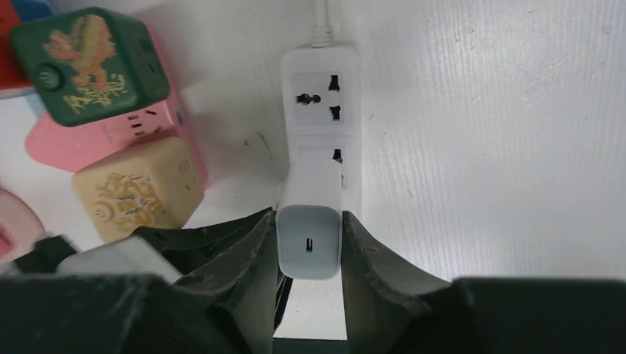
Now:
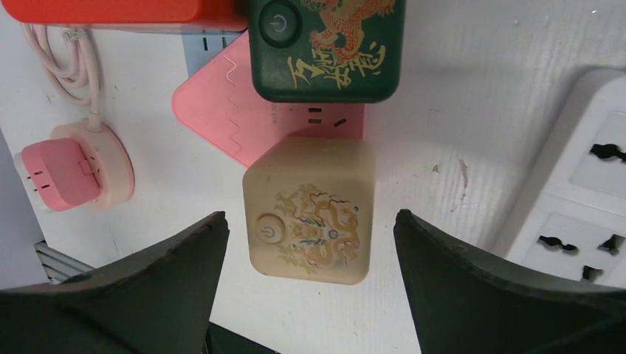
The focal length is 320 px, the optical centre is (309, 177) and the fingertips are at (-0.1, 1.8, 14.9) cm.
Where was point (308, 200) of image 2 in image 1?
[117, 184]
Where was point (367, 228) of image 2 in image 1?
[169, 191]
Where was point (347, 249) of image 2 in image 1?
[157, 209]
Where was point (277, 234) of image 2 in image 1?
[107, 213]
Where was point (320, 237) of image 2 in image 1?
[137, 206]
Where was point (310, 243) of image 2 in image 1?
[132, 212]
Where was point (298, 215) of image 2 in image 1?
[116, 196]
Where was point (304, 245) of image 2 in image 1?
[129, 215]
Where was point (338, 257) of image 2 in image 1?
[154, 216]
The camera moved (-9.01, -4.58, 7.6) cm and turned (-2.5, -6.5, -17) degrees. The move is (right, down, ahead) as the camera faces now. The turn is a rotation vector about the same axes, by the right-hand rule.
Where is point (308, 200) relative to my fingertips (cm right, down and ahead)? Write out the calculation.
In image 1: (117, 184)
Lens distortion: small
With the camera's turn undone = (117, 184) rotated by (2.5, 6.5, 17) degrees = (170, 122)
Shift in x = 170 − 308 = -138 px
Pixels from centre = 170 − 309 = -139 px
Depth = (focal length × move right − pixels from centre × move ahead) ÷ shift = (320 × (-9.01) − (-139) × 7.6) ÷ (-138) = (-2883.2 − (-1056.4)) ÷ (-138) = -1826.8 ÷ (-138) = 13.2 cm
Right of the camera = (x − centre x) × depth ÷ focal length = (308 − 309) × 13.2 ÷ 320 = 0.0 cm
Down from the camera = (y − centre y) × depth ÷ focal length = (200 − 177) × 13.2 ÷ 320 = 0.9 cm
From the fingertips = (right, down, depth) − fingertips = (0.0, 0.9, 13.2) − (-0.1, 1.8, 14.9) = (0.1, -0.9, -1.7) cm
Between the fingers? no
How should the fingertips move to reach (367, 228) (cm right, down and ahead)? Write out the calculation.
In image 1: (169, 191)
Lens distortion: small
With the camera's turn undone = (169, 191) rotated by (2.5, 6.5, 17) degrees = (214, 142)
Shift in x = 214 − 367 = -153 px
Pixels from centre = 214 − 309 = -95 px
Depth = (focal length × move right − pixels from centre × move ahead) ÷ shift = (320 × (-9.01) − (-95) × 7.6) ÷ (-153) = (-2883.2 − (-722)) ÷ (-153) = -2161.2 ÷ (-153) = 14.1 cm
Right of the camera = (x − centre x) × depth ÷ focal length = (367 − 309) × 14.1 ÷ 320 = 2.6 cm
Down from the camera = (y − centre y) × depth ÷ focal length = (228 − 177) × 14.1 ÷ 320 = 2.2 cm
From the fingertips = (right, down, depth) − fingertips = (2.6, 2.2, 14.1) − (-0.1, 1.8, 14.9) = (2.7, 0.4, -0.8) cm
Between the fingers? maybe
